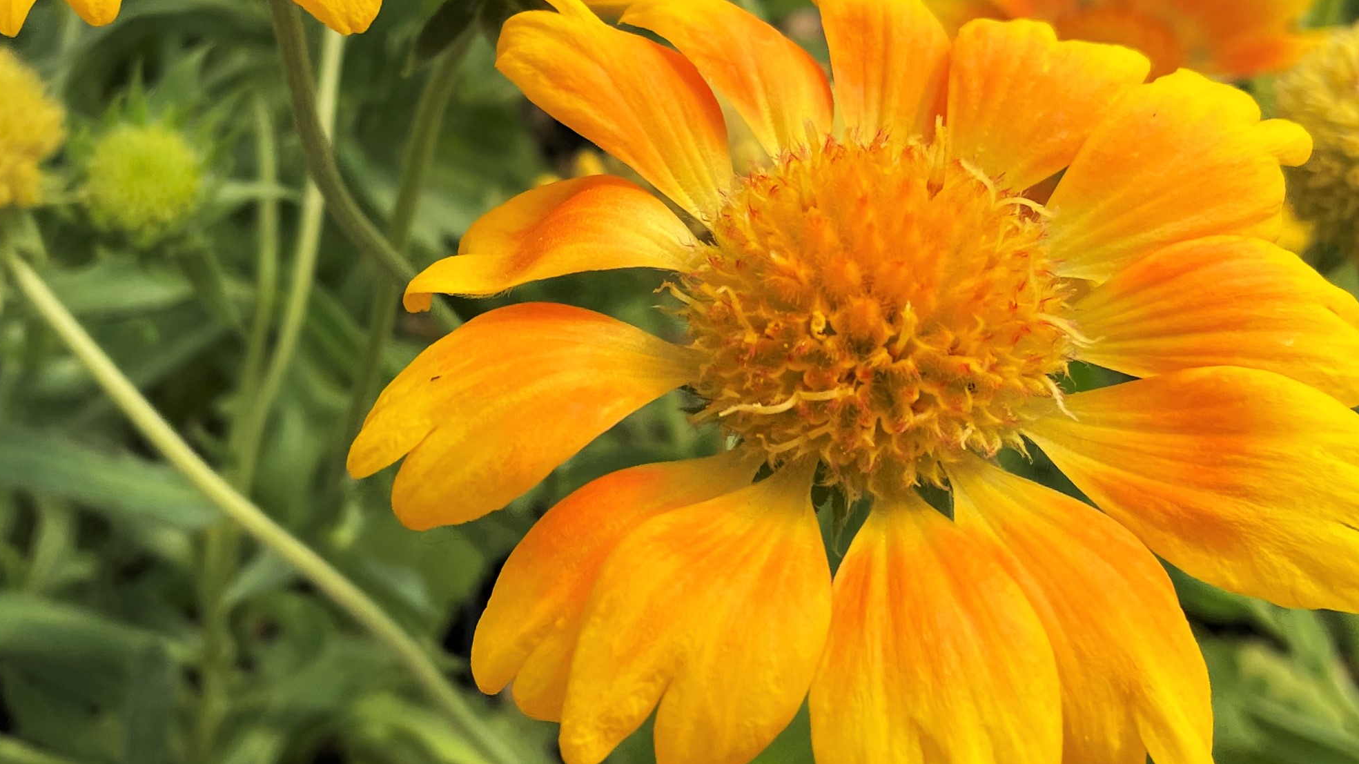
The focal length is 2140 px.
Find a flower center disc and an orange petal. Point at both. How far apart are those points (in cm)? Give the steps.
Flower center disc: at (876, 312), depth ≈ 15.3 cm
Orange petal: at (1245, 484), depth ≈ 14.4 cm
Gap in the image plane ≈ 2.6 cm
Depth gap = 15.3 − 14.4 = 0.9 cm
Distance = √(gap in the image plane² + depth gap²) = √(2.6² + 0.9²) = 2.8 cm
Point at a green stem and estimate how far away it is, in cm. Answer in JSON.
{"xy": [271, 531], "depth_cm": 18.2}
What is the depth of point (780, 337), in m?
0.15
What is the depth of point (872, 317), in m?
0.15
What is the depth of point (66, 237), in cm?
19.9
